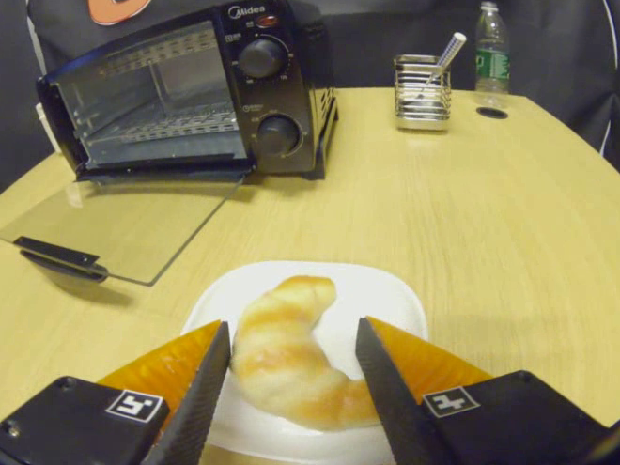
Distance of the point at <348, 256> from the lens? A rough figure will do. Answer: roughly 8 inches
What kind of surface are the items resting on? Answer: A light wood-look table
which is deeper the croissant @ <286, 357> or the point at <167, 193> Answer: the point at <167, 193>
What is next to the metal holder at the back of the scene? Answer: A clear plastic bottle
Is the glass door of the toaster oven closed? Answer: No, the oven door is open.
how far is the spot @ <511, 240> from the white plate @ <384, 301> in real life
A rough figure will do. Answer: roughly 5 inches
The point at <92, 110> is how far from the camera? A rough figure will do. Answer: roughly 12 inches
